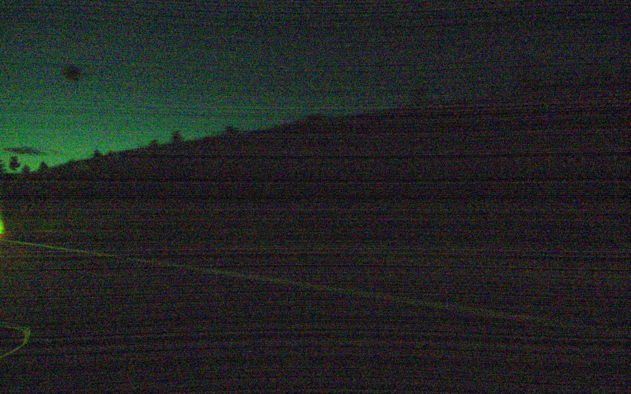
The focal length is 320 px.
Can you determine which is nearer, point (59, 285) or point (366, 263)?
point (59, 285)

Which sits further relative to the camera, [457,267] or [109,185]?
[109,185]

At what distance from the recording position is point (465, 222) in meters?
12.0

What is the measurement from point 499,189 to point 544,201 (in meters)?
1.79

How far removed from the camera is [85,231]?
63.4ft

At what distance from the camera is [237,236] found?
42.5 feet

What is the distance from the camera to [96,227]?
20186mm

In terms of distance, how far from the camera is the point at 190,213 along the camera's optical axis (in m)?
21.2

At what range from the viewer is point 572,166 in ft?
43.1

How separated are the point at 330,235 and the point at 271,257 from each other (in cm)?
452

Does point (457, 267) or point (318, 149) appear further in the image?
point (318, 149)

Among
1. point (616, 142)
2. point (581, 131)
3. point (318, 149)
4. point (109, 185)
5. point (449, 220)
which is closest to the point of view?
point (449, 220)

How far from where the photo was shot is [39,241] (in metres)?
13.6

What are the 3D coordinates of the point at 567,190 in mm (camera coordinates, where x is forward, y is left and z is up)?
(12109, -9438, 442)

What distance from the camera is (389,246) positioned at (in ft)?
38.0

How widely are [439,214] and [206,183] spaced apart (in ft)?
61.7

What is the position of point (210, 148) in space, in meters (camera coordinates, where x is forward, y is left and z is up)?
(47.06, 15.38, 7.69)

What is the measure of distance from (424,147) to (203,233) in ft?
43.9

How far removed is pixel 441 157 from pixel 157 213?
63.2ft

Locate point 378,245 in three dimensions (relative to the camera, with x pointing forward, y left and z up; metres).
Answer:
(11.90, -2.30, -1.51)

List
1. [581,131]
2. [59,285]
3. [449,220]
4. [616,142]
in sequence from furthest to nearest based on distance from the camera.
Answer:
1. [581,131]
2. [616,142]
3. [449,220]
4. [59,285]

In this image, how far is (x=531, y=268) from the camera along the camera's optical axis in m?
7.63

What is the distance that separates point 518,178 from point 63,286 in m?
15.1
